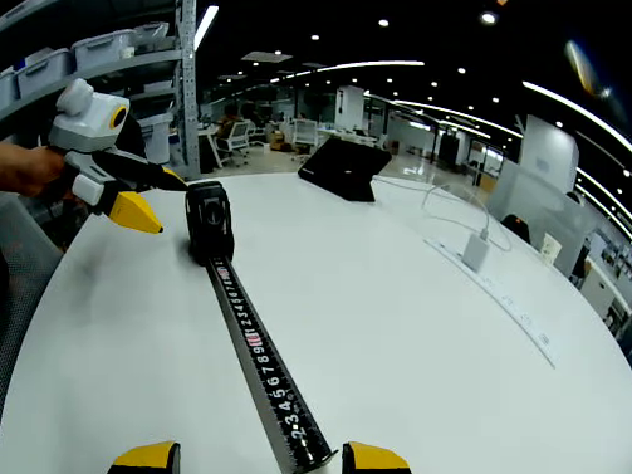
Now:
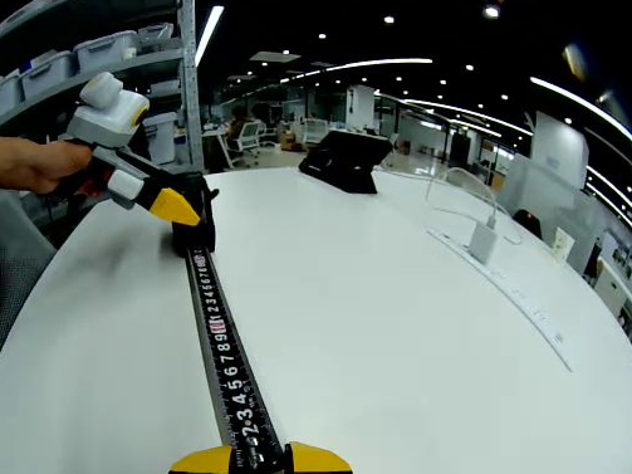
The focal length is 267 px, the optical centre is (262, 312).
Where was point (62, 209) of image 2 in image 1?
[57, 209]
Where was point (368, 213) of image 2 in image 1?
[368, 221]
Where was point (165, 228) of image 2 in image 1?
[180, 235]
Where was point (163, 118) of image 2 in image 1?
[160, 119]
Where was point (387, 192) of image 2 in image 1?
[385, 201]
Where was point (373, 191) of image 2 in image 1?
[372, 200]
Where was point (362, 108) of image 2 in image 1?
[351, 109]
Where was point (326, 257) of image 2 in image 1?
[335, 266]
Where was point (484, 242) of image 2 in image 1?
[477, 250]
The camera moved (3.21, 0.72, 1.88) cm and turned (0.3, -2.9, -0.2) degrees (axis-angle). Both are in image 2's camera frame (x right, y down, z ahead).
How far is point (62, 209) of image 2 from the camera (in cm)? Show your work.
In image 1: (57, 209)
Lens distortion: too large to triangulate
Depth by eye ~ 84.2 cm
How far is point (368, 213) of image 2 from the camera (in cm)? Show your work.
In image 1: (368, 221)
Lens distortion: too large to triangulate
Depth by eye ~ 37.6 cm
